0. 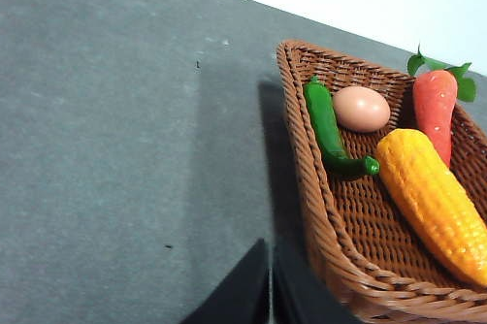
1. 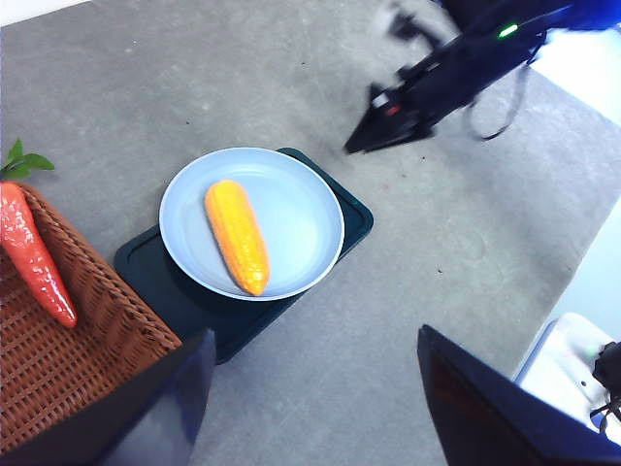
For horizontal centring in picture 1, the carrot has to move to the right.
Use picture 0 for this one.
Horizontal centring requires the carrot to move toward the left.
